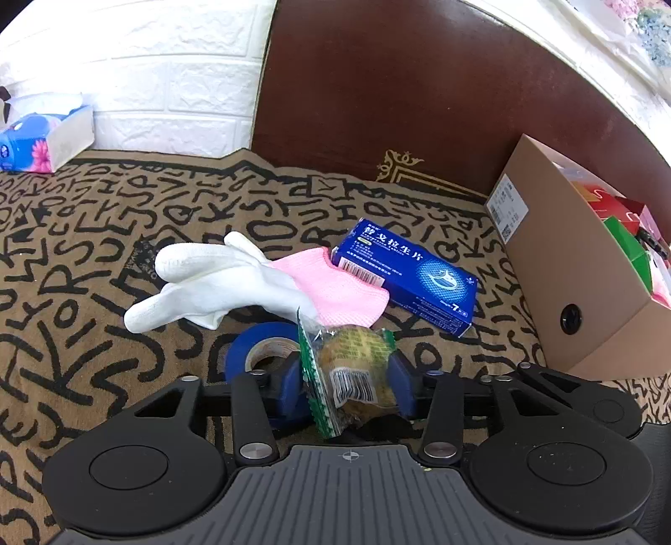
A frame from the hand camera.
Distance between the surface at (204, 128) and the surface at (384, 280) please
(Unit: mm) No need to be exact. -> 296
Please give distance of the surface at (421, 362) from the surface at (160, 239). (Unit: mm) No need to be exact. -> 212
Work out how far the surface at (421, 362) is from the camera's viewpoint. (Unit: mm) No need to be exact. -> 200
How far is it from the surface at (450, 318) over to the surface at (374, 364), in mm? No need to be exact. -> 94
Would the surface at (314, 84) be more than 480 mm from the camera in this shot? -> no
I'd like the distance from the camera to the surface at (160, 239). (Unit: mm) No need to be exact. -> 209
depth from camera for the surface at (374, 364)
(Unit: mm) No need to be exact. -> 142
